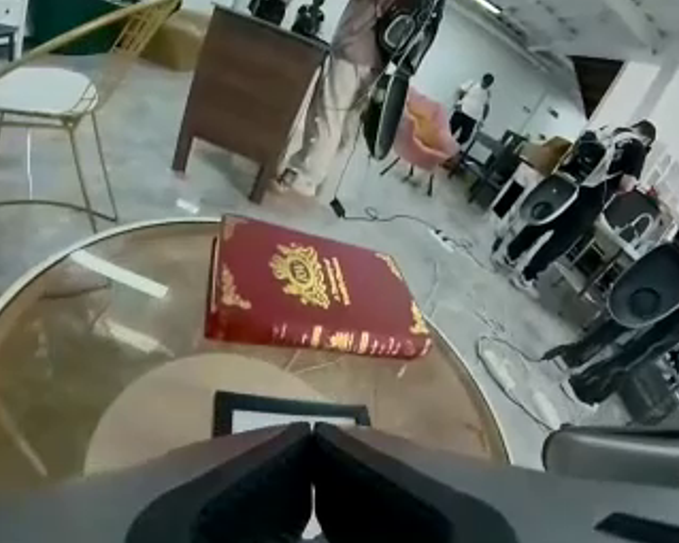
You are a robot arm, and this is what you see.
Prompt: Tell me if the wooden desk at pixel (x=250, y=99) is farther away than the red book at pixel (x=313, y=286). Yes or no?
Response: Yes.

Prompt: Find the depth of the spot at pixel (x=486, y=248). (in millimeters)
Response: Roughly 2609 mm.

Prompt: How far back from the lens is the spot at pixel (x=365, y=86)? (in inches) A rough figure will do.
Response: The spot at pixel (x=365, y=86) sits about 51 in away.

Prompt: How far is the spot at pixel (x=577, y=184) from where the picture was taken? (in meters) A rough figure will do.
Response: The camera is 1.84 m from the spot at pixel (x=577, y=184).

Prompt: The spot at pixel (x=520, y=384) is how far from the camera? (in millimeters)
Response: Looks like 1360 mm.

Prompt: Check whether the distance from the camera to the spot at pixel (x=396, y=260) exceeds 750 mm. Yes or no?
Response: Yes.

